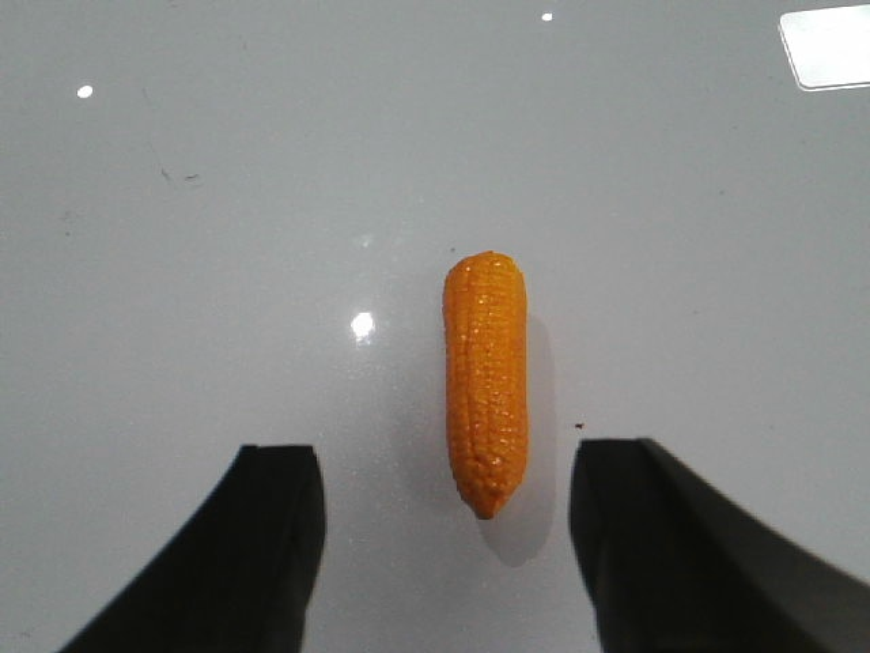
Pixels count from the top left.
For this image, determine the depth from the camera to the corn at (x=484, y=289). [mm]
340 mm
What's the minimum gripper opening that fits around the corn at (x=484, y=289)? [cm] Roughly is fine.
4 cm
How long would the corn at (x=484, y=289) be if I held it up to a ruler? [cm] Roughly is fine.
13 cm
